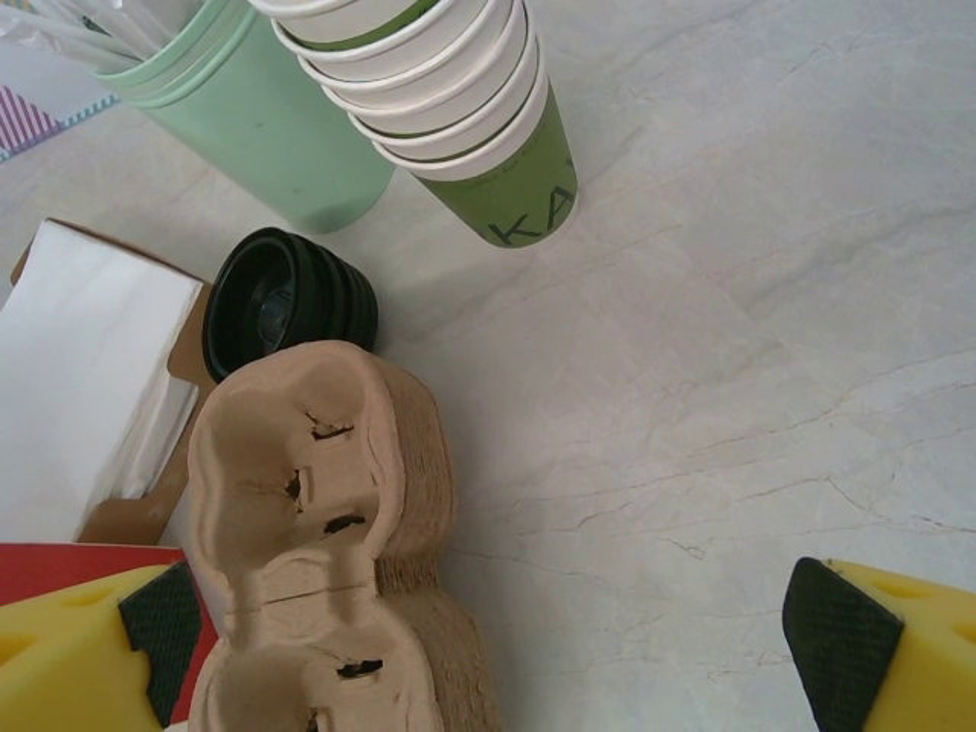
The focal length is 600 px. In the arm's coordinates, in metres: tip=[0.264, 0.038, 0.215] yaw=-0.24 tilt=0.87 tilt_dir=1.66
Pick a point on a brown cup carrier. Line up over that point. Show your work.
Brown cup carrier: pixel (324, 487)
Spot straight below the gripper: (652, 589)
Error right in the image ≈ -0.145 m
Error up in the image ≈ 0.048 m
Image right, in the arm's axes = (cos(yaw), sin(yaw)) = (cos(-0.24), sin(-0.24)) = (0.971, -0.238)
Image up, in the arm's axes = (-sin(yaw), cos(yaw)) = (0.238, 0.971)
Move = error right * image right + error up * image up = -0.145 * (0.971, -0.238) + 0.048 * (0.238, 0.971) = (-0.129, 0.081) m
Target = tip + move = (0.264, 0.038) + (-0.129, 0.081) = (0.135, 0.119) m
Distance to move = sqrt((-0.129)^2 + 0.081^2) = 0.152 m
Lined up before the move (within 0.02 m)? 0.152 >= 0.02, so no
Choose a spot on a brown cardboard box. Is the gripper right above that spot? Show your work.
Brown cardboard box: pixel (119, 519)
Spot straight below the gripper: (652, 589)
Error right in the image ≈ -0.310 m
Error up in the image ≈ 0.042 m
Image right, in the arm's axes = (cos(yaw), sin(yaw)) = (cos(-0.24), sin(-0.24)) = (0.971, -0.238)
Image up, in the arm's axes = (-sin(yaw), cos(yaw)) = (0.238, 0.971)
Move = error right * image right + error up * image up = -0.310 * (0.971, -0.238) + 0.042 * (0.238, 0.971) = (-0.291, 0.115) m
Target = tip + move = (0.264, 0.038) + (-0.291, 0.115) = (-0.027, 0.153) m
Distance to move = sqrt((-0.291)^2 + 0.115^2) = 0.313 m
Lined up (within 0.02 m)? 0.313 >= 0.02, so no
